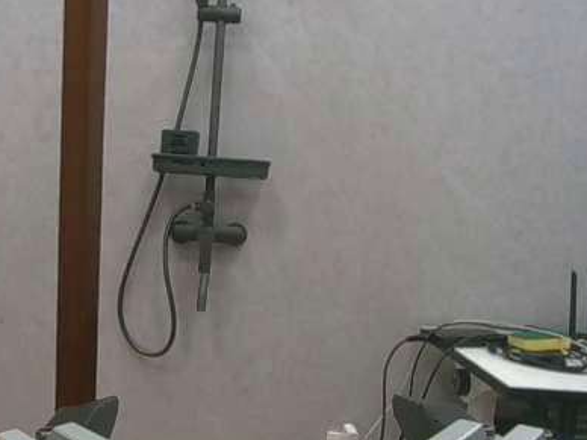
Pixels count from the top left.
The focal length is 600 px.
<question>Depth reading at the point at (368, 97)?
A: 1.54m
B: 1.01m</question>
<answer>A</answer>
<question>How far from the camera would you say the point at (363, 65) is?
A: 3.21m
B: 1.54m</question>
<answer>B</answer>
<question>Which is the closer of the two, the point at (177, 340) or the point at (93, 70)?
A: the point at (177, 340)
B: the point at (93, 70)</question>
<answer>B</answer>
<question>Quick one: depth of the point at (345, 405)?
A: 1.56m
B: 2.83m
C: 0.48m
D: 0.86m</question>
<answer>A</answer>
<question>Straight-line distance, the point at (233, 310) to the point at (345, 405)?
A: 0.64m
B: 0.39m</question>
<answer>B</answer>
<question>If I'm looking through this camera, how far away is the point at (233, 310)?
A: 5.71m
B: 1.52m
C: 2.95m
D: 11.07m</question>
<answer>B</answer>
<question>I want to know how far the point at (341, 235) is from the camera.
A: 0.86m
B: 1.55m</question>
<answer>B</answer>
